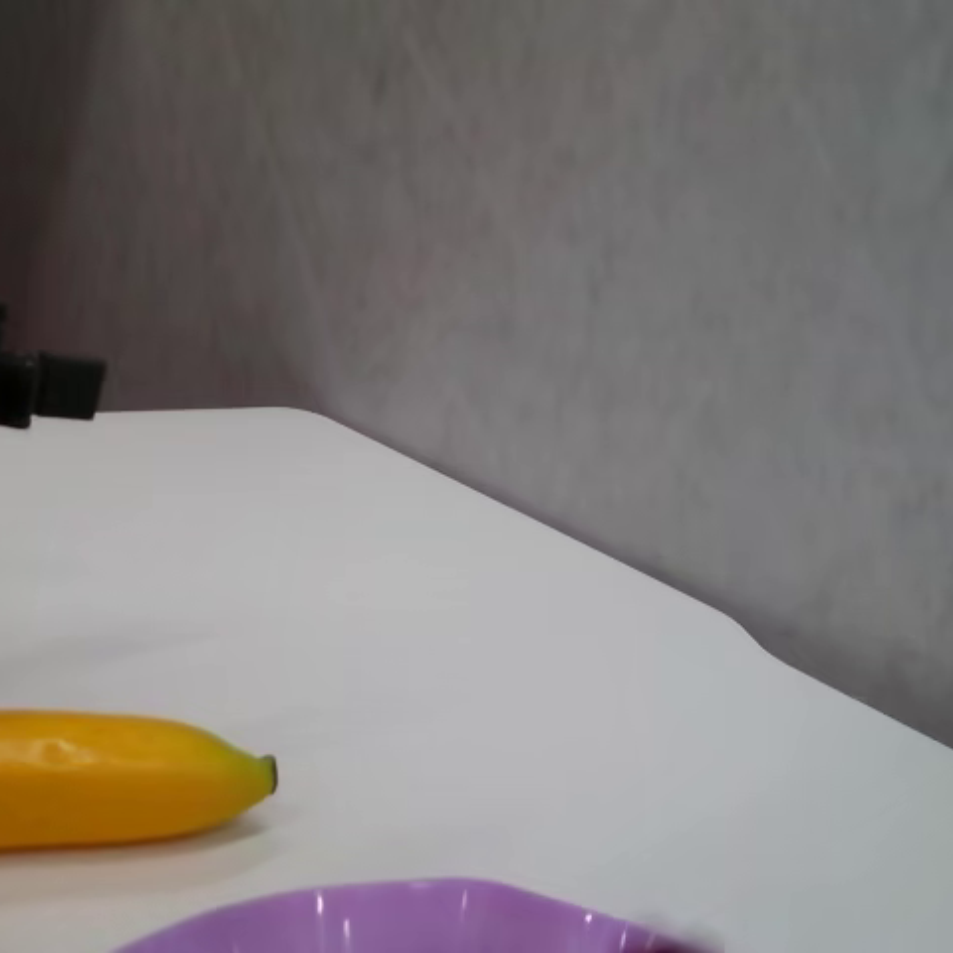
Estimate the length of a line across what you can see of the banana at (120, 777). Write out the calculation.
Physical size ≈ 4.0 cm
Endpoints: (120, 715), (120, 842)
Size in pixels = 842 - 715 = 127 px
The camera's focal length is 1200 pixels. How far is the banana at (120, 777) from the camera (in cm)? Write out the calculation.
Depth = focal length × physical size / size in pixels = 1200 × 4.0 / 127 = 37.8 cm
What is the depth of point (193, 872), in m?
0.38
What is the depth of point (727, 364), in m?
0.68
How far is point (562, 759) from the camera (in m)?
0.50
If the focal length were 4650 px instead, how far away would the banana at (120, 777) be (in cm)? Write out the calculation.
Depth = focal length × physical size / size in pixels = 4650 × 4.0 / 127 = 146.5 cm
